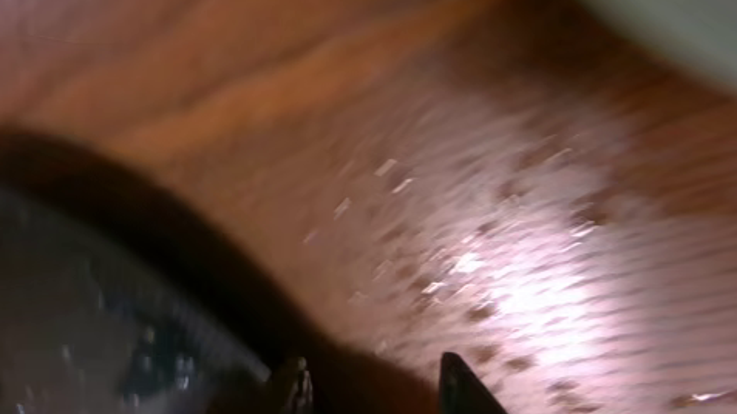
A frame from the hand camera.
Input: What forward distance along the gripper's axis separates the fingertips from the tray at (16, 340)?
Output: The tray at (16, 340) lies ahead of the gripper tips, along the gripper axis, by 6.0 in.
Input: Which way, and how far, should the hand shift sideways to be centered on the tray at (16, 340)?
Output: The arm's lateral step to align the jaws with the tray at (16, 340) is 7.8 in left.
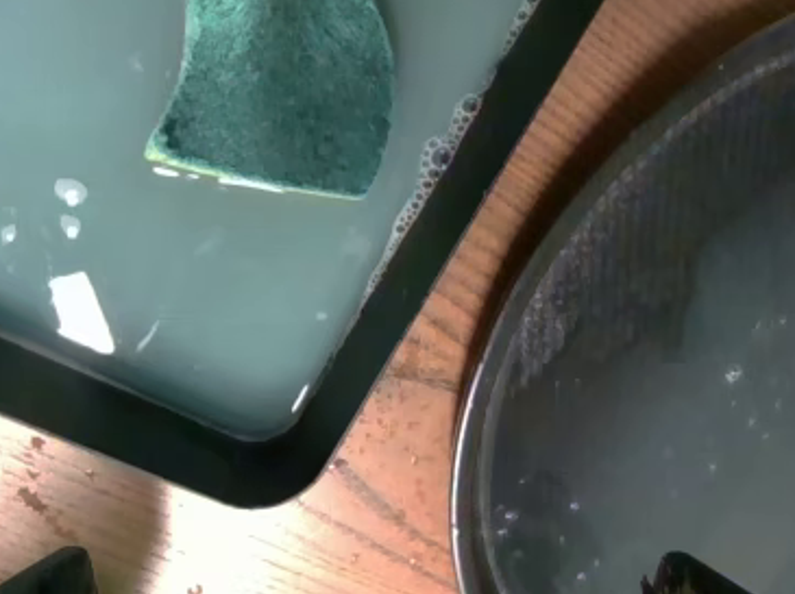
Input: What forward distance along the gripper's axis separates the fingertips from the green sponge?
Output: The green sponge lies ahead of the gripper tips, along the gripper axis, by 5.0 in.
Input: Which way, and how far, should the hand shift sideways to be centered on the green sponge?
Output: The arm's lateral step to align the jaws with the green sponge is 1.0 in left.
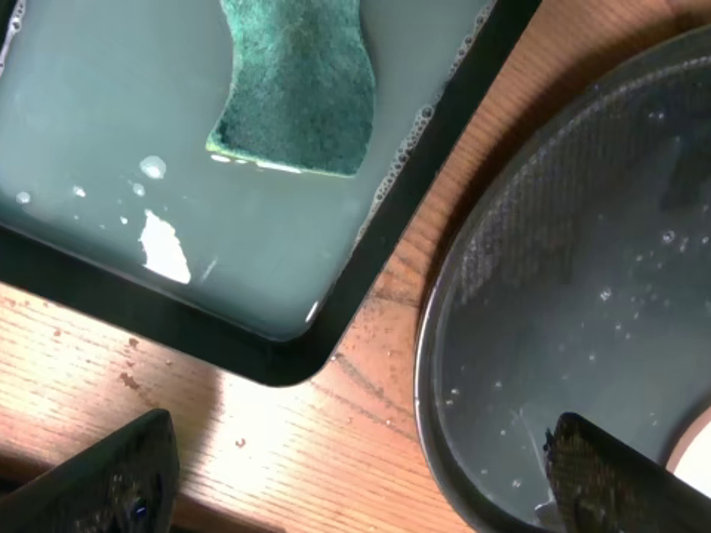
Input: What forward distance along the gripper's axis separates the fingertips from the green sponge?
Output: The green sponge lies ahead of the gripper tips, along the gripper axis, by 5.4 in.
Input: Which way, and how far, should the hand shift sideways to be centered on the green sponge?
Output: The arm's lateral step to align the jaws with the green sponge is 1.1 in left.
